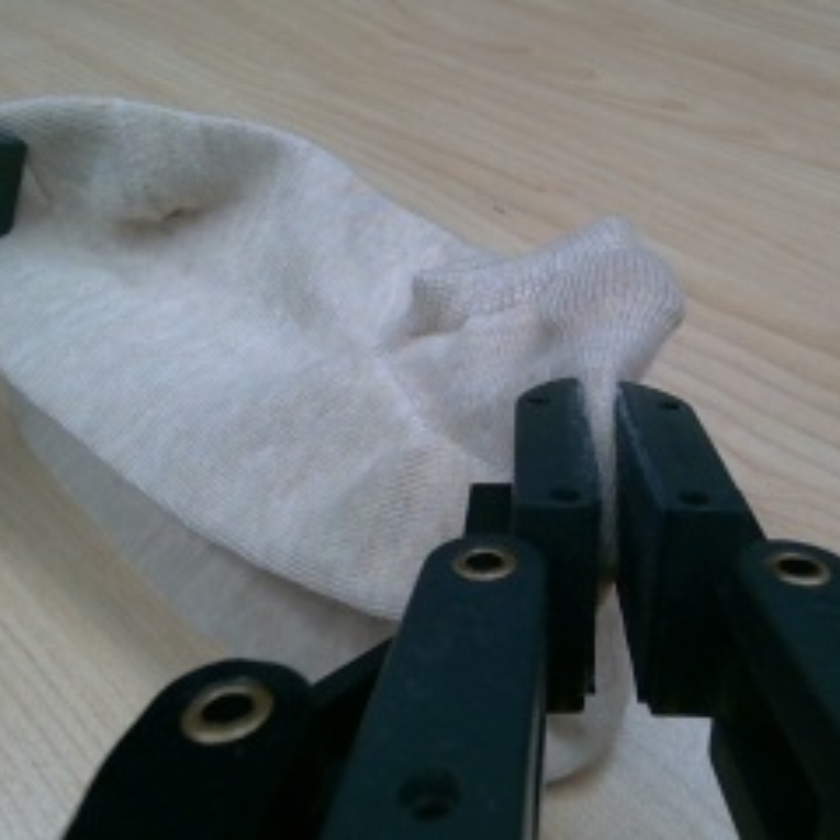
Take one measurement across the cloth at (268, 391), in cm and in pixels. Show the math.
Actual size ≈ 10.3 cm
Edges: (205, 633), (330, 155)
Size in the image = sqrt((330 - 205)^2 + (633 - 155)^2) = 494 px
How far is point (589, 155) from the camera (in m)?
0.298
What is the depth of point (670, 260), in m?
0.249
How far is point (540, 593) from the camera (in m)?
0.066
